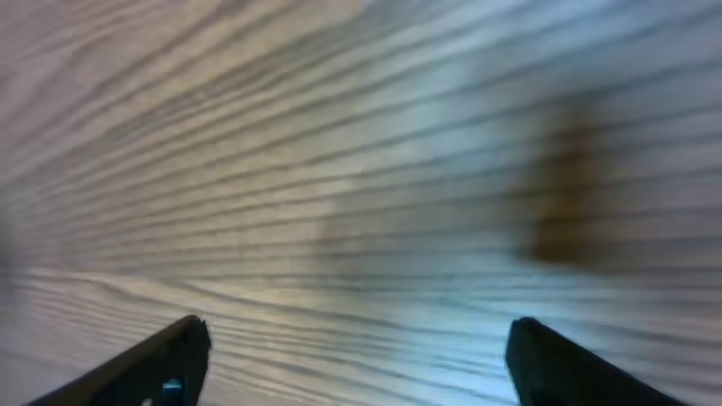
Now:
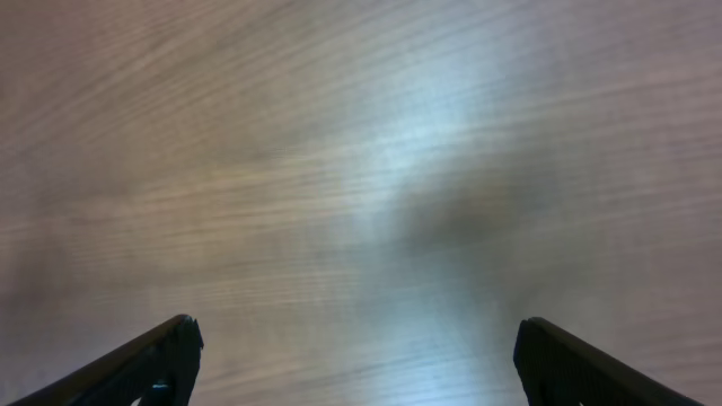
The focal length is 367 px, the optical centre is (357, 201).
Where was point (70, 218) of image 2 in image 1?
[103, 296]
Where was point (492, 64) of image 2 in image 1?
out of view
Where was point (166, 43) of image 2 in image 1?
[260, 26]
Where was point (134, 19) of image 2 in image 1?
out of view
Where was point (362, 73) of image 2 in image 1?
out of view
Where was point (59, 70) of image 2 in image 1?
[74, 62]
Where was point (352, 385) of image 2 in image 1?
out of view
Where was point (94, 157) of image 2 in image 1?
[132, 218]
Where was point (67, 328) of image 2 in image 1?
out of view
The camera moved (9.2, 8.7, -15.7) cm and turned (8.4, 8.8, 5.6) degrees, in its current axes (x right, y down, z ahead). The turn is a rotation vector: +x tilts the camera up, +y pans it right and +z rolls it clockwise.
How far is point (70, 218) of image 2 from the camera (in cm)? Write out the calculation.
In image 1: (103, 296)
Lens distortion: small
Corrected for the turn = (103, 296) rotated by (-8.4, -8.8, -5.6) degrees = (5, 407)
Shift in y = 407 − 218 = 189 px
Pixels from centre = 407 − 201 = 206 px
Depth = (focal length × move down − pixels from centre × move ahead) / shift = (367 × 8.7 − 206 × (-15.7)) / 189 = (3192.9 − (-3234.2)) / 189 = 6427.1 / 189 = 34.0 cm
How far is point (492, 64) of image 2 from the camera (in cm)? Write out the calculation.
In image 1: out of view, so can't triangulate
Depth ≈ 23.6 cm
